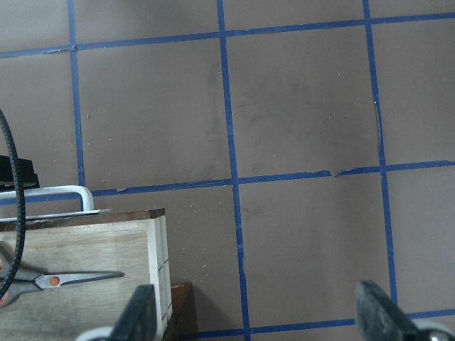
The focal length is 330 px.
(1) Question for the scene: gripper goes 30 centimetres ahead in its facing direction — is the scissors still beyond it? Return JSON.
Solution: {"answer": false}
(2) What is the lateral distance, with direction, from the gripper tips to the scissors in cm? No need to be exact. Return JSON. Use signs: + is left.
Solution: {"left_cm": 25}
